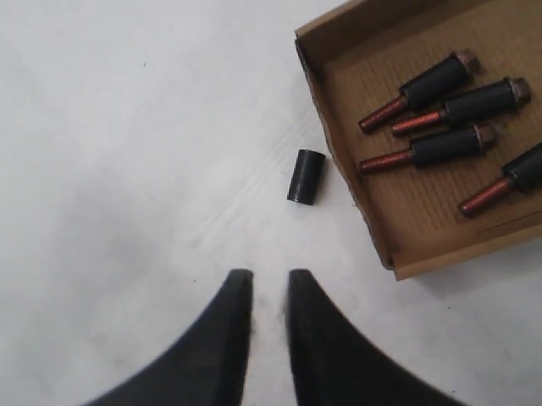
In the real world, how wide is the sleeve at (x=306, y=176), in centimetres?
1.9
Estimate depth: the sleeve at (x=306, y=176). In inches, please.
10.2
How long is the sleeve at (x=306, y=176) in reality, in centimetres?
3.5
